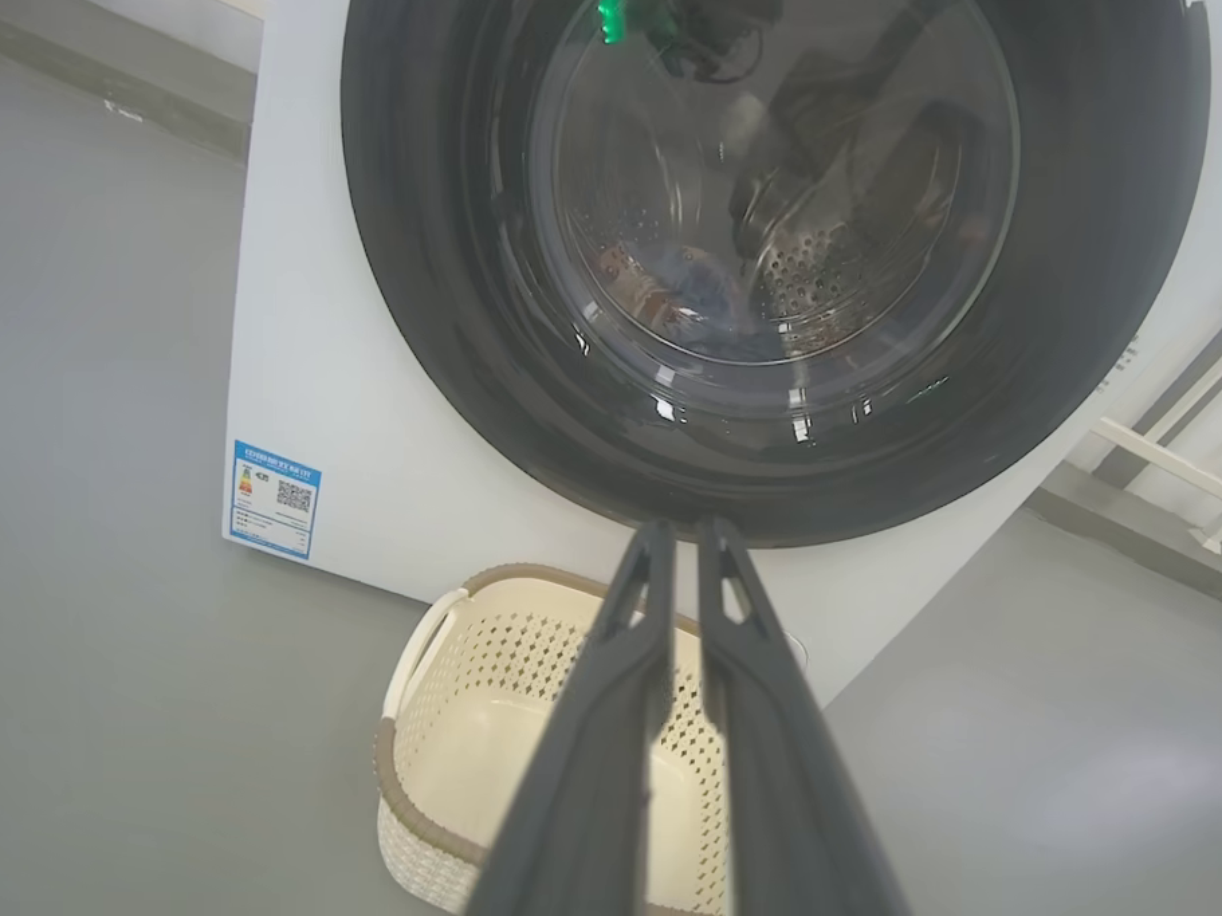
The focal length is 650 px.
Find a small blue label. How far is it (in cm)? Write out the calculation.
Location: (271, 484)
Edges: (231, 493), (315, 507)
Apparent size = sqrt((315 - 231)^2 + (507 - 493)^2) = 85 px
Physical size ≈ 7.2 cm
Depth = focal length * physical size / apparent size = 650 * 7.2 / 85 = 55.1 cm
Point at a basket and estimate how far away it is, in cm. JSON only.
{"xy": [492, 649], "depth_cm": 56.3}
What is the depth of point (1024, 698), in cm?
96.8
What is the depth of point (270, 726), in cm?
48.2
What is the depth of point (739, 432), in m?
0.483
